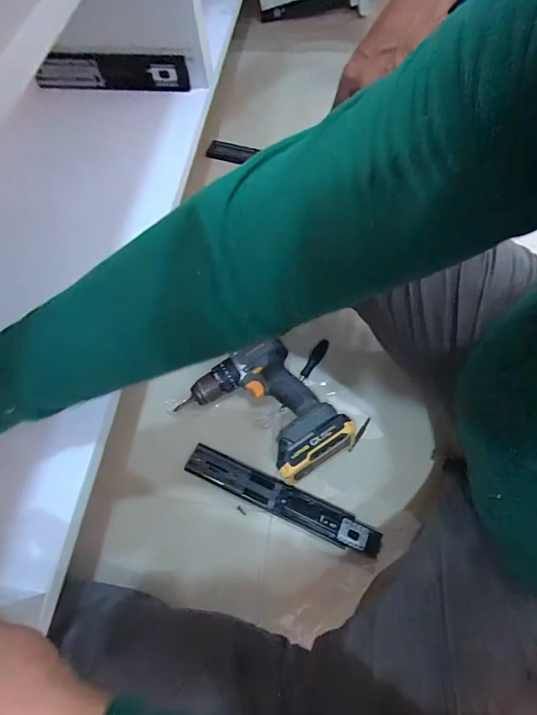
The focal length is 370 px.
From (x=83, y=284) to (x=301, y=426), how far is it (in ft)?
1.060

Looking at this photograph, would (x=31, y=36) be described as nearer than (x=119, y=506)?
No

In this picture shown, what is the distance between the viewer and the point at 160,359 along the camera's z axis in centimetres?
29.2

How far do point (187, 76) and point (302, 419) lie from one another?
55.3cm

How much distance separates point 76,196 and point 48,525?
0.750 meters

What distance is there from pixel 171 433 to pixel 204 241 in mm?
394

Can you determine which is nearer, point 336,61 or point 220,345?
point 220,345

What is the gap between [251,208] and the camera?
0.233 metres

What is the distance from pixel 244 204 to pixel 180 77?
1.667 feet

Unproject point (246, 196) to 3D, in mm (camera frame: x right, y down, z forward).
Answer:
(-13, -97, 228)

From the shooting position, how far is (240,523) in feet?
1.723

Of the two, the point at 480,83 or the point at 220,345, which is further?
the point at 220,345

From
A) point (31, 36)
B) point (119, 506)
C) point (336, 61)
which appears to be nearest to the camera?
point (119, 506)

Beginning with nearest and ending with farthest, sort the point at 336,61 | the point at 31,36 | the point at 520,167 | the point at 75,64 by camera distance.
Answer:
the point at 520,167 < the point at 75,64 < the point at 31,36 < the point at 336,61

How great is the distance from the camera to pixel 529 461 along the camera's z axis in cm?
27.3

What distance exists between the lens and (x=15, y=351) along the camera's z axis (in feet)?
0.941

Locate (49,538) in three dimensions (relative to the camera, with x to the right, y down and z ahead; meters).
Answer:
(-0.194, 0.161, 0.325)

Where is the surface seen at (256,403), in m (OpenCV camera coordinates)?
(-0.020, 0.075, 0.593)

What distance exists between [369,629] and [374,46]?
600mm

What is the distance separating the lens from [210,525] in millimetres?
530

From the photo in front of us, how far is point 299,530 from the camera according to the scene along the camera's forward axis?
0.509 m

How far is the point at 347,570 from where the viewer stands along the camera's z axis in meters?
0.491

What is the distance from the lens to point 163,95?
0.621 meters
